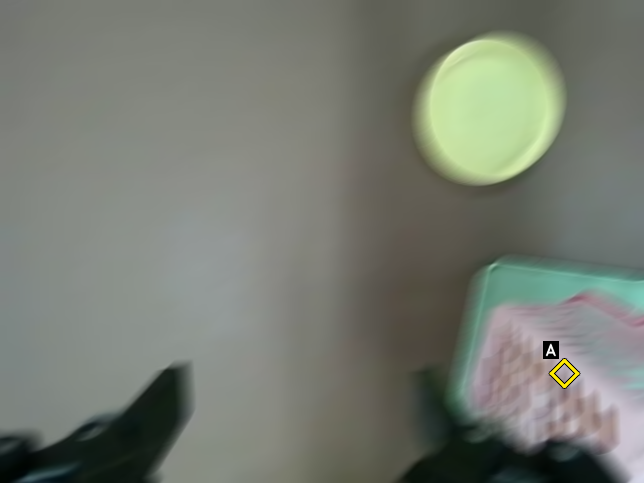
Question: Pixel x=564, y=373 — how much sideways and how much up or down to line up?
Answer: Adjust 19.8 cm to the right and 7.0 cm down.

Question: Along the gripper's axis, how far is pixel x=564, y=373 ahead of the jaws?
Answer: Roughly 14.9 cm ahead of the tips.

